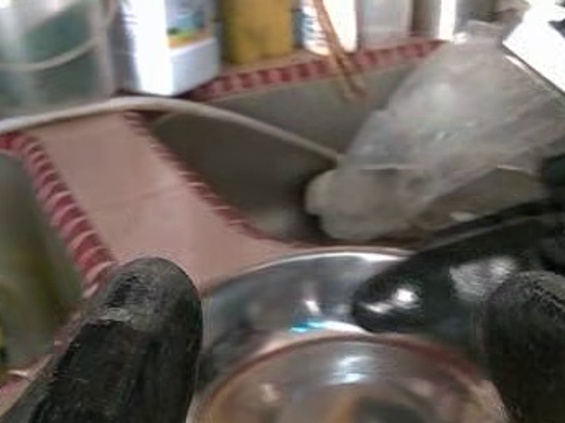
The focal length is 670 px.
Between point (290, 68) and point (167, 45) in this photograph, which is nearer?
point (167, 45)

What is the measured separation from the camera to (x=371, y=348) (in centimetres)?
24.4

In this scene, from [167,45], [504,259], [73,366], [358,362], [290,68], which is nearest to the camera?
[73,366]

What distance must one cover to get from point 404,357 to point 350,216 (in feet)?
1.139

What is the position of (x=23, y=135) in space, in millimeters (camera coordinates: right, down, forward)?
(-189, -55, 491)

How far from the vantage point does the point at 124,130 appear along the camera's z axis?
19.08 inches

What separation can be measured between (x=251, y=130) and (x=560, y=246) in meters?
0.417

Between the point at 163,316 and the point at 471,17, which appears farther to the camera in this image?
the point at 471,17

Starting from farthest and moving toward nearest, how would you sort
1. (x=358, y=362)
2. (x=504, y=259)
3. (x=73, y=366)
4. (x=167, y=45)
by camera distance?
(x=167, y=45) → (x=358, y=362) → (x=504, y=259) → (x=73, y=366)

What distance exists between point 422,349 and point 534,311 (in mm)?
153

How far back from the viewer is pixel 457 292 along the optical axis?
0.213 m

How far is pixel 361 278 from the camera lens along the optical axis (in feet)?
0.823

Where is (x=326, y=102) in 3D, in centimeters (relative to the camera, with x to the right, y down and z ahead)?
(4.2, -10.3, 63.8)

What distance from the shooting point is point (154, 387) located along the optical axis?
0.076 metres

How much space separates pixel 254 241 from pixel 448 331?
12.6 cm

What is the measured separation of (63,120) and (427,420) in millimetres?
390

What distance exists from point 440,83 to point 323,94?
109 millimetres

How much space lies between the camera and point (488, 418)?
21.1 cm

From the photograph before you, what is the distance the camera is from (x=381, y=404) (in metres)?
0.221

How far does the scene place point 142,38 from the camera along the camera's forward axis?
1.758 ft

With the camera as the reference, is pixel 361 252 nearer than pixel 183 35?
Yes

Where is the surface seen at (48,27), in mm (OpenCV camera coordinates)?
(-165, -130, 478)

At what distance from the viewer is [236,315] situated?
9.62 inches
